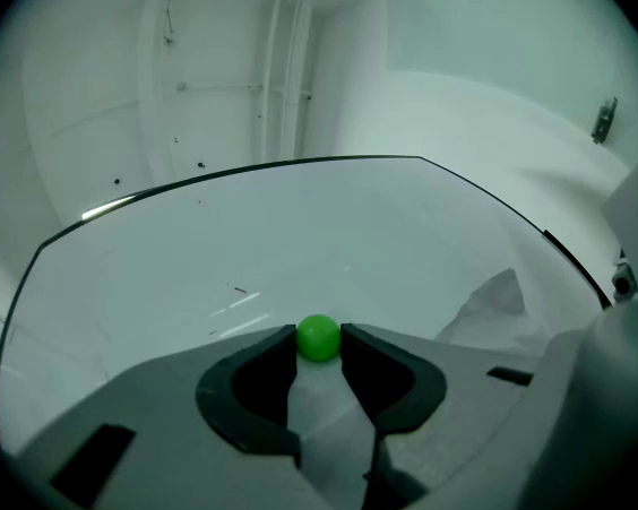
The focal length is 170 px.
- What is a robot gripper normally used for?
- Grasping and holding objects
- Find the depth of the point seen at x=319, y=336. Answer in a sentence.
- Along the camera's viewing axis, the point seen at x=319, y=336 is 10.3 cm out.
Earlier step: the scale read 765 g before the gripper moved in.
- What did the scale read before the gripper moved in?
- The scale read 765 g.
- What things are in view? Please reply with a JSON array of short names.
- ["green ball-like object", "gripper with dark fingertips", "pale tabletop-like surface with dark edge", "white walls"]
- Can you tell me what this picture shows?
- A wide-angle view of a gripper with dark fingertips at a small round green object, above a pale, shiny surface with a dark edge in a whitish room.
